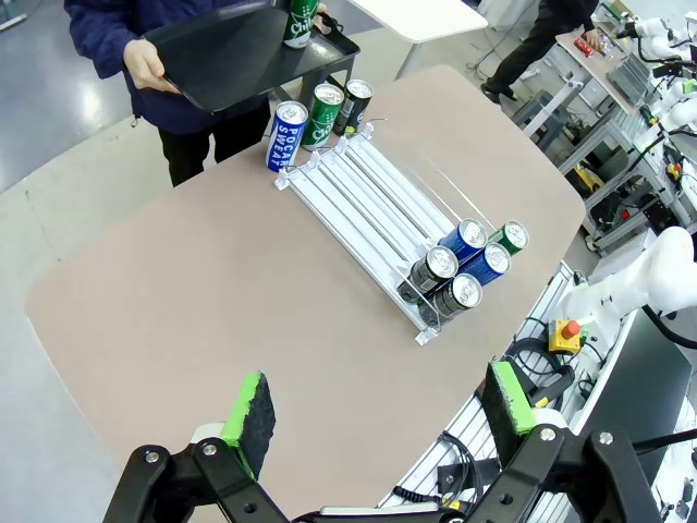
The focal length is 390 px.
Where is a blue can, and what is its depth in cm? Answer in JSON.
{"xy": [291, 113], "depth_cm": 59.4}
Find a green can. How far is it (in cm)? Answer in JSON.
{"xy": [328, 102], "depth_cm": 62.4}
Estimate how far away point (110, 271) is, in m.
0.531
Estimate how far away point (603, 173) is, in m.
2.305
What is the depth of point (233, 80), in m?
0.632
